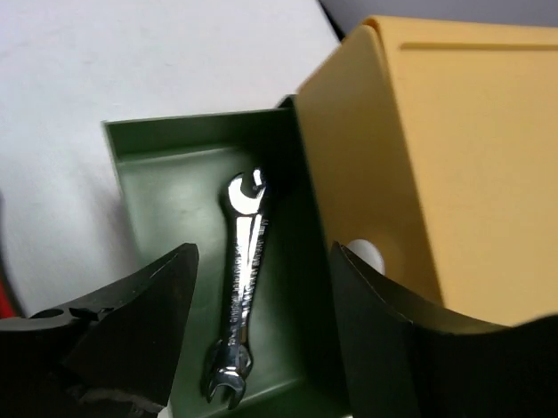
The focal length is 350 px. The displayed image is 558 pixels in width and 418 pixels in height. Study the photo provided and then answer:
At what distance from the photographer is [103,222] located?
280 mm

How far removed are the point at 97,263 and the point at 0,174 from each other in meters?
0.096

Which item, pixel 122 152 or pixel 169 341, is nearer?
pixel 169 341

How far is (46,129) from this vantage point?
0.273 metres

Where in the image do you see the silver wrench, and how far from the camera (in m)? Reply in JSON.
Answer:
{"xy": [240, 288], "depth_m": 0.231}

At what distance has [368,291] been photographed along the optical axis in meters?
0.093

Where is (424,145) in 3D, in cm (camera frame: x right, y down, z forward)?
(5.4, -2.3, 12.8)

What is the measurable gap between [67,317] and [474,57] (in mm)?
171

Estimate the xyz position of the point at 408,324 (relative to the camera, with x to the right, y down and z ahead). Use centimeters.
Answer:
(2.5, 2.2, 6.6)

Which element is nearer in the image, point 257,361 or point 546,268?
point 546,268

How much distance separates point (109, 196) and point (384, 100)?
9.35 inches

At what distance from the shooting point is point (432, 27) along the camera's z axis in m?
0.135

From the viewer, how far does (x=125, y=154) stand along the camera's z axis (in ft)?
0.679

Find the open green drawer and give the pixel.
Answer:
(157,186)

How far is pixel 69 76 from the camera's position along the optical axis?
284mm

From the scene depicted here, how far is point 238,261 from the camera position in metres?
0.232

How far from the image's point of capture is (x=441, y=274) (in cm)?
12.5

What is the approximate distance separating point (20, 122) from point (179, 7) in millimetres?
174

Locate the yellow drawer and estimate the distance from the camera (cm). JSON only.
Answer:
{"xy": [456, 155], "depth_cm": 13.4}

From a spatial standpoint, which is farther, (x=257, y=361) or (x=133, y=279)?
(x=257, y=361)
